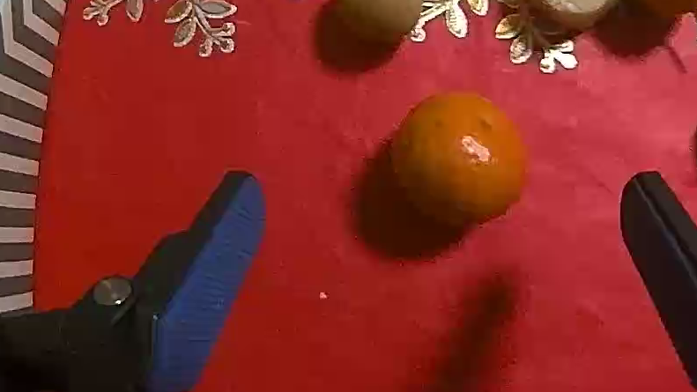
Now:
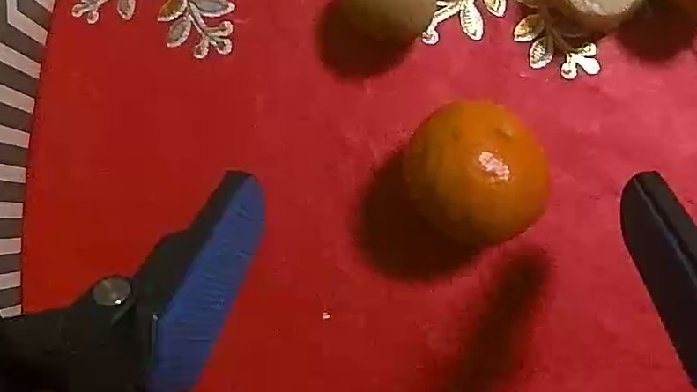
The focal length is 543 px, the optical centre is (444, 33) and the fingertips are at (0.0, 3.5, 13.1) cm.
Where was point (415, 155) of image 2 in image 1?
[403, 146]
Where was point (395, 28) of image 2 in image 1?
[386, 31]
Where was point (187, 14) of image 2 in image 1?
[192, 16]
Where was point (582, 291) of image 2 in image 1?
[567, 278]
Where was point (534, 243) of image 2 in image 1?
[518, 230]
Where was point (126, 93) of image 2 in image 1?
[135, 92]
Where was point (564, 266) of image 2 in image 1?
[548, 255]
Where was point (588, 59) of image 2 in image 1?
[565, 54]
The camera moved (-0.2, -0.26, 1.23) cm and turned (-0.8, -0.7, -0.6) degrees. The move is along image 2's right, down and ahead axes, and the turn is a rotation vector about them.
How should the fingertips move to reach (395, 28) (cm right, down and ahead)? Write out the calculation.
In image 1: (386, 31)
Lens distortion: small
Corrected for the turn = (386, 31) rotated by (0.8, 0.7, 0.6) degrees = (393, 23)
Parallax in y = 23 - 28 = -5 px, too small to triangulate
Estimated depth ~ 14.1 cm
Right of the camera = (x - centre x) * depth / focal length = (395 - 444) * 14.1 / 543 = -1.3 cm
Down from the camera = (y - centre y) * depth / focal length = (28 - 33) * 14.1 / 543 = -0.1 cm
From the fingertips = (right, down, depth) - fingertips = (-1.3, -0.1, 14.1) - (0.0, 3.5, 13.1) = (-1.3, -3.6, 1.0) cm
Between the fingers? no
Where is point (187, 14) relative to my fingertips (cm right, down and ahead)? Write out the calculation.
In image 1: (192, 16)
Lens distortion: large, but it mostly cancels out here
Corrected for the turn = (192, 16) rotated by (0.8, 0.7, 0.6) degrees = (200, 6)
Parallax in x = 200 - 187 = 13 px
Pixels from centre = 200 - 444 = -244 px
Depth = (focal length * move right - pixels from centre * move ahead) / parallax = (543 * (-0.2) - (-244) * 1.23) / 13 = (-108.6 - (-300.12)) / 13 = 191.52 / 13 = 14.7 cm
Right of the camera ~ -7.6 cm
Down from the camera ~ -0.6 cm
From the fingertips = (right, down, depth) - fingertips = (-7.6, -0.6, 14.7) - (0.0, 3.5, 13.1) = (-7.6, -4.1, 1.6) cm
Between the fingers? no
